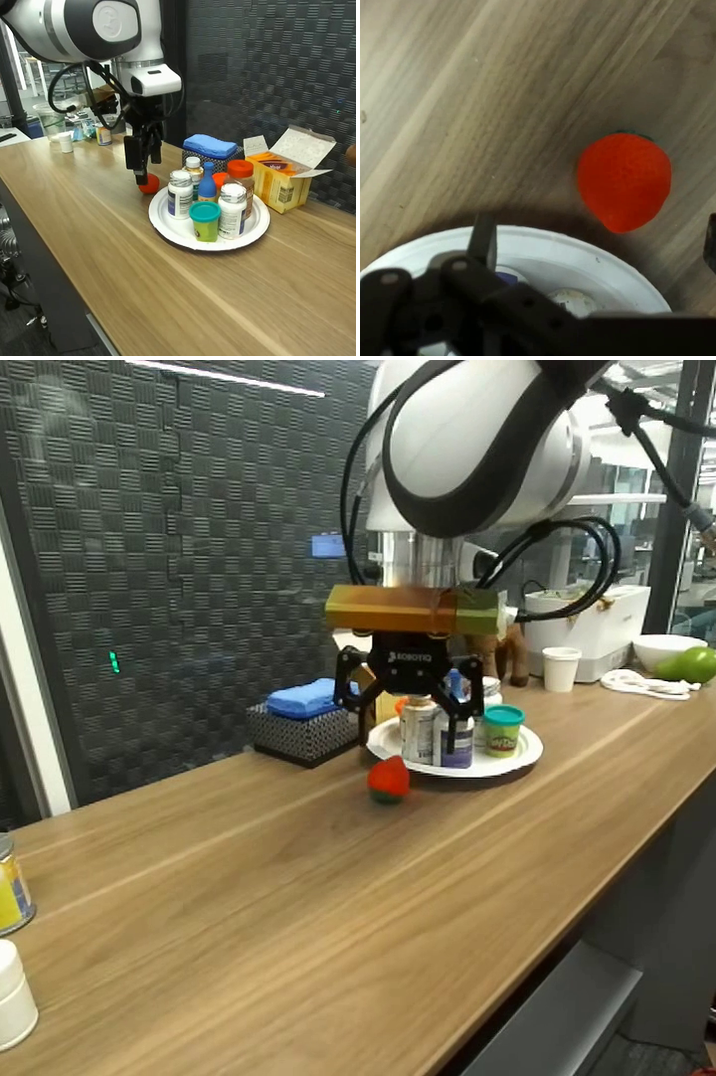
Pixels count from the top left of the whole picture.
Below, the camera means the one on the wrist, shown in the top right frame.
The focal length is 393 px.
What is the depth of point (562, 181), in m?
0.212
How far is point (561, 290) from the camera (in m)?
0.230
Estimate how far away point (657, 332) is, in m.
0.091
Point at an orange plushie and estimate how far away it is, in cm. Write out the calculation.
Position in the image: (625, 182)
Endpoints: (590, 144), (658, 212)
Apparent size = √((658 - 590)² + (212 - 144)²) = 96 px
True size ≈ 4.4 cm
Distance from the camera = focal length · true size / apparent size = 393 · 4.4 / 96 = 18.0 cm
